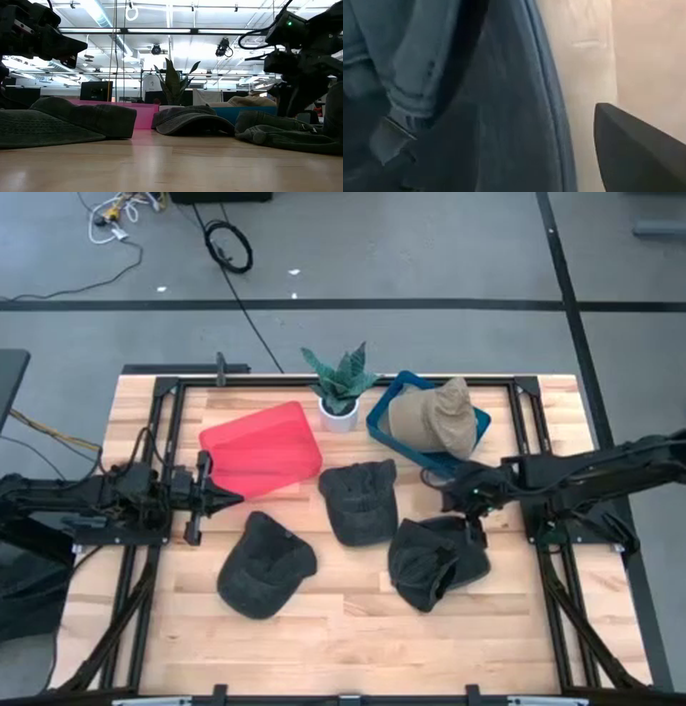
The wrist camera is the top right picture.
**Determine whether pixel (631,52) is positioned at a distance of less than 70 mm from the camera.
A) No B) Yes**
A)

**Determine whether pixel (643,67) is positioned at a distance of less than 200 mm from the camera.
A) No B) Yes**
B)

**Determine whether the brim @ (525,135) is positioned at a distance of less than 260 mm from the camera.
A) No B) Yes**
B)

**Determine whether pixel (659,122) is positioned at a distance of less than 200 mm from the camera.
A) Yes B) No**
A)

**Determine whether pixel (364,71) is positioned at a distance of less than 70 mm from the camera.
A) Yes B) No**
B)

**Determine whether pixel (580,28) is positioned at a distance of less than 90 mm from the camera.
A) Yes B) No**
B)

